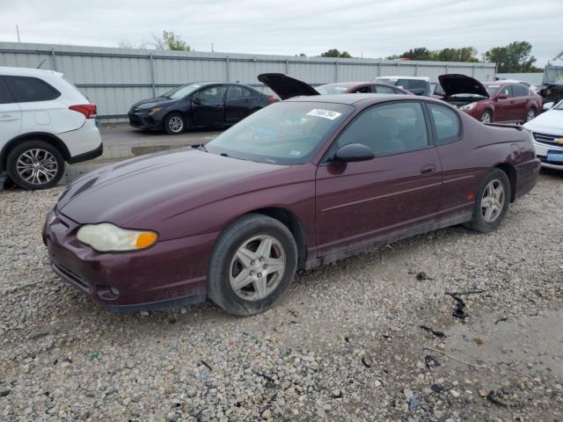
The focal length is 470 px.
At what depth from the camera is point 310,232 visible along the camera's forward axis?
3.50 meters

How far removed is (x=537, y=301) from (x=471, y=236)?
4.69ft

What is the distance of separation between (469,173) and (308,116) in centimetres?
177

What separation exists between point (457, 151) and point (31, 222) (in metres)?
4.67

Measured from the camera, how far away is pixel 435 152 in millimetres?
4312

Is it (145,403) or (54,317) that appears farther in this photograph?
(54,317)

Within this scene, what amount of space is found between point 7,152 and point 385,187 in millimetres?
5515

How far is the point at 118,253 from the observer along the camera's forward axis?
279 cm

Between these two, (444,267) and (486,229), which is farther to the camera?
(486,229)

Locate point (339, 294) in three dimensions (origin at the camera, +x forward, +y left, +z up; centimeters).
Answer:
(371, -46, -66)

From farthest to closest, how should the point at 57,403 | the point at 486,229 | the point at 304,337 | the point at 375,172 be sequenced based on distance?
the point at 486,229 > the point at 375,172 > the point at 304,337 > the point at 57,403

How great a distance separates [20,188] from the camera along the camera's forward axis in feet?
22.9

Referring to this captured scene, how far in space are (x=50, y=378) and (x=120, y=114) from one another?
51.2 ft

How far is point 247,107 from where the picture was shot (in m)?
14.3

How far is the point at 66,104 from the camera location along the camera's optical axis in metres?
6.97

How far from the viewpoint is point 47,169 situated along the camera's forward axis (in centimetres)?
693

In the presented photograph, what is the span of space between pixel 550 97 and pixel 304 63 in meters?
9.88

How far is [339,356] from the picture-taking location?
290 cm

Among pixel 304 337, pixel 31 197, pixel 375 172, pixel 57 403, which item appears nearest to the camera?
pixel 57 403

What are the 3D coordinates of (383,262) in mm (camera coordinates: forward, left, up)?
(4324, -946, -475)

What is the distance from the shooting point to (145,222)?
9.35 ft

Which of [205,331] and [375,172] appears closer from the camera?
[205,331]

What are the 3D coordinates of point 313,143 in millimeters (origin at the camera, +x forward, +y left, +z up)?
(3672, -252, 528)
